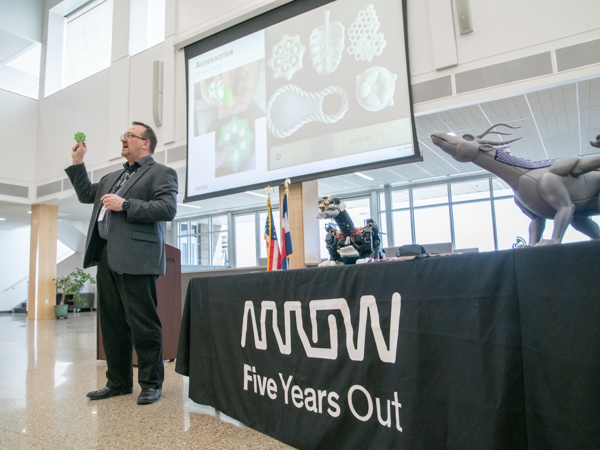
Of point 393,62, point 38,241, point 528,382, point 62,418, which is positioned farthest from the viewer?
point 38,241

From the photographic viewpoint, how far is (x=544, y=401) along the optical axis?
0.83 meters

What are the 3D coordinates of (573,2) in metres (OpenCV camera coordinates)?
(2.65, -2.16, 3.85)

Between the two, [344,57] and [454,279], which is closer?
[454,279]

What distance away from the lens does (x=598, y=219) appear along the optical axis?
7.23 meters

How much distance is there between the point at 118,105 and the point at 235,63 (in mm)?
3662

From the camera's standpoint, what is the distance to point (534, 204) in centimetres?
130

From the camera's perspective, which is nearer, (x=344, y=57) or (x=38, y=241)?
(x=344, y=57)

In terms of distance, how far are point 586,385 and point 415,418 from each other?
0.40m

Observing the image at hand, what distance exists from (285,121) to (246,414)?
348cm

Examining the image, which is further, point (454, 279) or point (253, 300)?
point (253, 300)

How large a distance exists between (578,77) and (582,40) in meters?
0.36

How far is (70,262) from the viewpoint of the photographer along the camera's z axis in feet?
48.0

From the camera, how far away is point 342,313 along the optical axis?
4.00 feet

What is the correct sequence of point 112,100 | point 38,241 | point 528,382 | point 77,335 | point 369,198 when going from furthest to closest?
point 369,198, point 38,241, point 112,100, point 77,335, point 528,382

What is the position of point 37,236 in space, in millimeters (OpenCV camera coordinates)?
(-6439, 272, 9730)

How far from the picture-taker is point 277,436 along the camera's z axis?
53.9 inches

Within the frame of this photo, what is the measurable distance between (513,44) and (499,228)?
23.4 feet

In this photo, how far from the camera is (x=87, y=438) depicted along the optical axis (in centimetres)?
147

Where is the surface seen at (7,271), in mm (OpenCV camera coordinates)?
(-10714, 1718, 14530)

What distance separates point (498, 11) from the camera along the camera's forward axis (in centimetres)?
419

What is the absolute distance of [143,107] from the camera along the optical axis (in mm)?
7009

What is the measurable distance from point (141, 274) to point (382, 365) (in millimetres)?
1300
